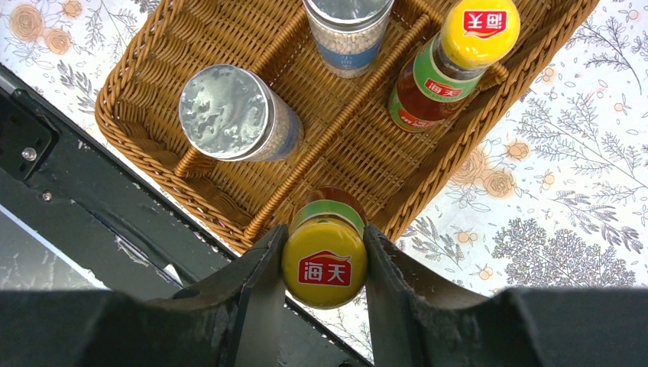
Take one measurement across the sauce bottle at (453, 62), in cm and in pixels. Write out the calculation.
Actual size ≈ 3.6 cm
Edges: (429, 40), (477, 83)
Size in the image = √((477 - 429)² + (83 - 40)²) = 64 px
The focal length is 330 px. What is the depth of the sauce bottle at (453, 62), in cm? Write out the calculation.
Distance from the camera = focal length × actual size / size in the image = 330 × 3.6 / 64 = 18.6 cm
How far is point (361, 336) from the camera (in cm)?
37.1
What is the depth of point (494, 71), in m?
0.28
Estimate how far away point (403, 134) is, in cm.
34.2
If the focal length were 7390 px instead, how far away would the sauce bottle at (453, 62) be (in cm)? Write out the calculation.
Distance from the camera = focal length × actual size / size in the image = 7390 × 3.6 / 64 = 415.7 cm
